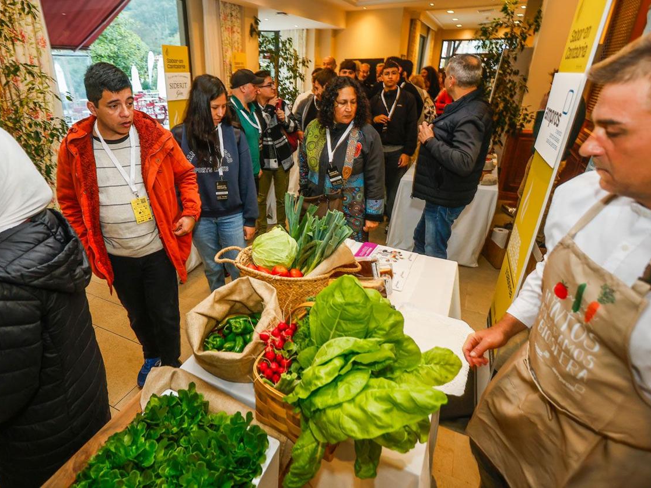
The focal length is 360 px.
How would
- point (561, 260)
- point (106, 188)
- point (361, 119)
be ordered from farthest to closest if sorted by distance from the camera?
point (361, 119), point (106, 188), point (561, 260)

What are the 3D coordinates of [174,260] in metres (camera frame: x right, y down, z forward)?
(-0.76, 0.08, 1.79)

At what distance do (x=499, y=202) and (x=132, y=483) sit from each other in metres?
5.69

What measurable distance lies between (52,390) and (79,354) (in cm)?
11

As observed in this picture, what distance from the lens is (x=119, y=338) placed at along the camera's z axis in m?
2.44

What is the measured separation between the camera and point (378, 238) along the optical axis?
165 inches

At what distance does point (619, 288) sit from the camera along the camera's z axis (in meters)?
0.77

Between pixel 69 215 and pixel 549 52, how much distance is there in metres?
5.45

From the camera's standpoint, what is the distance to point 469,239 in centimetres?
351

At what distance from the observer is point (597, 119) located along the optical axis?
77 centimetres

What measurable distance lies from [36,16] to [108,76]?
204 cm

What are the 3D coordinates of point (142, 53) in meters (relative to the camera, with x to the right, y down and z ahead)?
(-2.31, -2.41, 4.48)

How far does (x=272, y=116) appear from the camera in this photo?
345cm

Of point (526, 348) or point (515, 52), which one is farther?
point (515, 52)

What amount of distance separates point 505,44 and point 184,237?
491cm

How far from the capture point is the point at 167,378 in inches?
41.8

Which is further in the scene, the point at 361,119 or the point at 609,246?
the point at 361,119

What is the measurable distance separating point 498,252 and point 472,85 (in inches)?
75.0

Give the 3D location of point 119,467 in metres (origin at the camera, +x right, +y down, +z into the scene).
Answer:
(-0.47, 0.51, 0.81)

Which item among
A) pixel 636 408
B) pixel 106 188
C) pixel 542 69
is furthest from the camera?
pixel 542 69

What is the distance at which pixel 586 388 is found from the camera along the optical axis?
0.85 m

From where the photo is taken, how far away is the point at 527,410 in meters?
1.03
